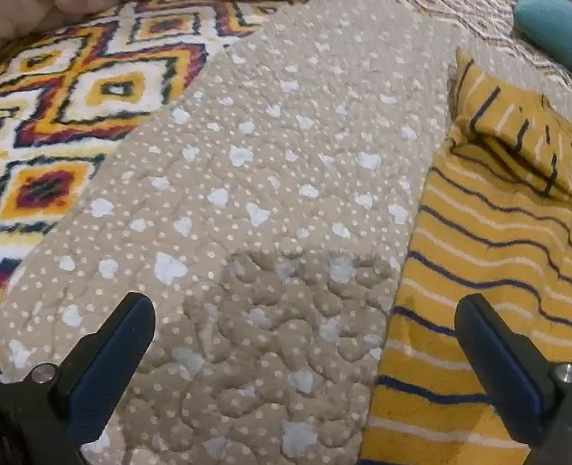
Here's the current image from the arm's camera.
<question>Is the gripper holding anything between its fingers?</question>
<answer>No</answer>
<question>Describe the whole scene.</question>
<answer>A gripper with two dark fingers is above a beige quilted cover with pale spots. A mustard-yellow fabric item with dark and pale stripes lies on the right, bunched up towards the top. A colourful cloth with a geometric diamond pattern shows at the upper left, and part of a teal item is at the top right.</answer>
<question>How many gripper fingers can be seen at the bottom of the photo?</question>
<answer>Two</answer>
<question>What is the direct line distance between the beige dotted quilt at (x=264, y=174) and the small mustard-yellow sweater at (x=531, y=279), in millimeters?</question>
<answer>~193 mm</answer>
